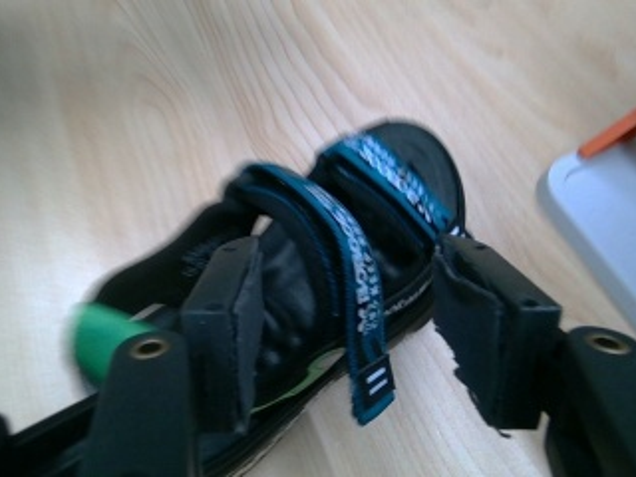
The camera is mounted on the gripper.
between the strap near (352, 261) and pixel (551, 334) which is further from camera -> The strap near (352, 261)
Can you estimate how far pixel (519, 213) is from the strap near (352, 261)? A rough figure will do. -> ~15 cm
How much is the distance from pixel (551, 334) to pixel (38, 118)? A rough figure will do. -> ~27 cm
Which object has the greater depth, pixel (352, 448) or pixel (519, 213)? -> Pixel (519, 213)
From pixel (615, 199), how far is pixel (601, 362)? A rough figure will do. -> ~21 cm
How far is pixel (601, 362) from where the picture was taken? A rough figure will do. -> ~6 cm
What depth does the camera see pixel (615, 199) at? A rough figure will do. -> ~23 cm
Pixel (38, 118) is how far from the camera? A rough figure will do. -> ~24 cm
